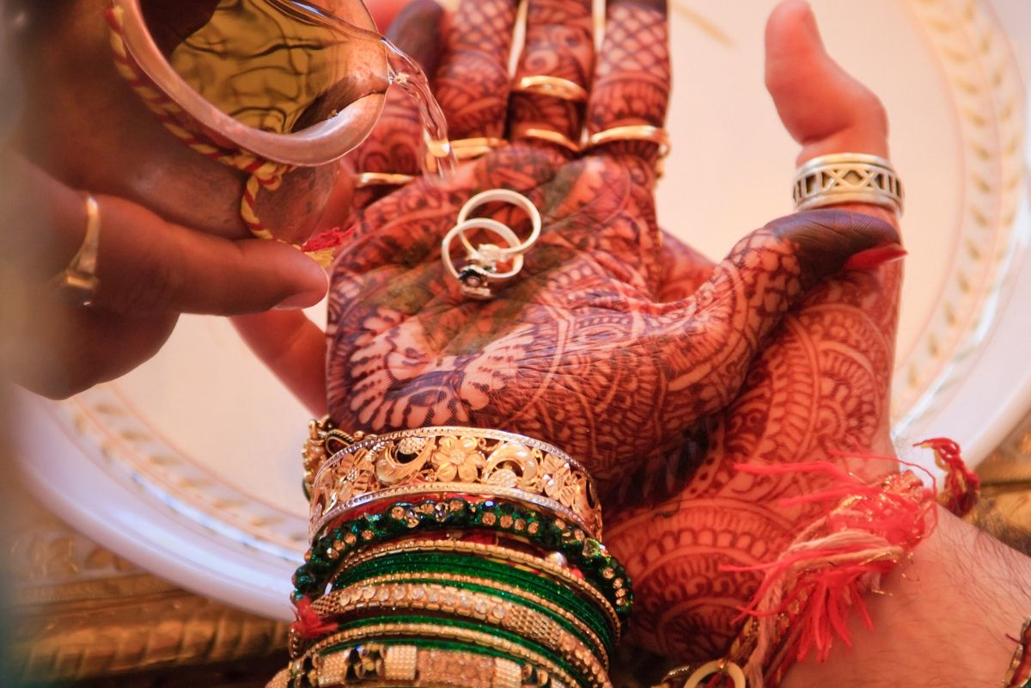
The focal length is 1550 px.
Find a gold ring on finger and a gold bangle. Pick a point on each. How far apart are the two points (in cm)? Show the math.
Gold ring on finger: pixel (847, 181), depth ≈ 36.2 cm
Gold bangle: pixel (466, 610), depth ≈ 29.4 cm
Offset across the image ≈ 12.4 cm
Depth offset = 36.2 - 29.4 = 6.8 cm
Straight-line distance = √(offset across the image² + depth offset²) = √(12.4² + 6.8²) = 14.1 cm
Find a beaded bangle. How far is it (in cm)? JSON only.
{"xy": [460, 519], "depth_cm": 30.5}
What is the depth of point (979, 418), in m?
0.457
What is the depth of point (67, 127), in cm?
21.4
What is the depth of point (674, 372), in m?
0.332
